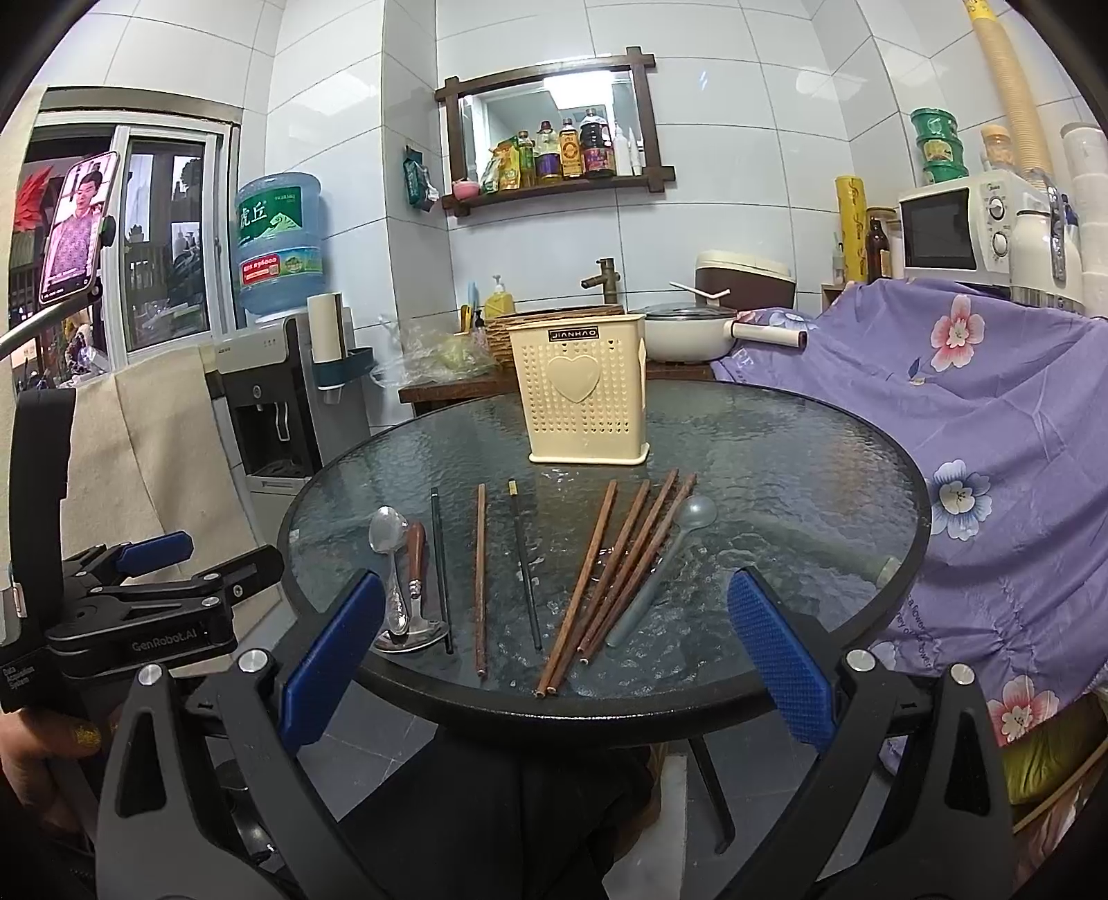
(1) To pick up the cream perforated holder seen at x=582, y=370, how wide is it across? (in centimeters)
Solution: 13.4 cm.
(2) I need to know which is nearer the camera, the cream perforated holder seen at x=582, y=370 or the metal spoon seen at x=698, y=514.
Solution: The metal spoon.
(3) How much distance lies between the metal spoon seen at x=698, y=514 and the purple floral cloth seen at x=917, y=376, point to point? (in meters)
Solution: 0.707 m.
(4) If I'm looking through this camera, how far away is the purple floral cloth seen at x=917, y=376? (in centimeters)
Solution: 61.3 cm.
